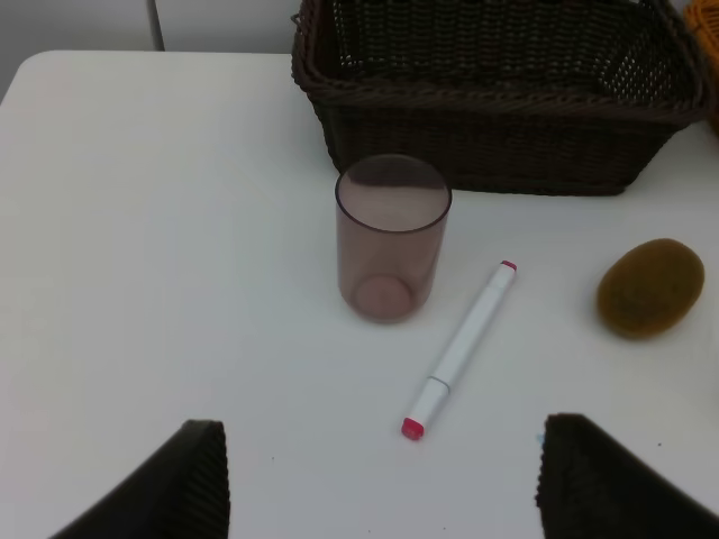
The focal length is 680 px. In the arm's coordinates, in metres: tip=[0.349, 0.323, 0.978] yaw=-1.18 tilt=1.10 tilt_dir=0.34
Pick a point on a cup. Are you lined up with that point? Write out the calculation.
Cup: at (391, 241)
Going straight down, the gripper lands: below the picture
Error right in the picture: about 0.032 m
Error up in the picture: about 0.215 m
Picture right, in the arm's axes = (cos(yaw), sin(yaw)) = (cos(-1.18), sin(-1.18)) = (0.381, -0.925)
Picture up, in the arm's axes = (-sin(yaw), cos(yaw)) = (0.925, 0.381)
Move = error right * picture right + error up * picture up = 0.032 * (0.381, -0.925) + 0.215 * (0.925, 0.381) = (0.211, 0.052) m
Target = tip + move = (0.349, 0.323) + (0.211, 0.052) = (0.560, 0.375) m
Length of the move = sqrt(0.211^2 + 0.052^2) = 0.217 m
Lined up (within 0.02 m)? 0.217 >= 0.02, so no
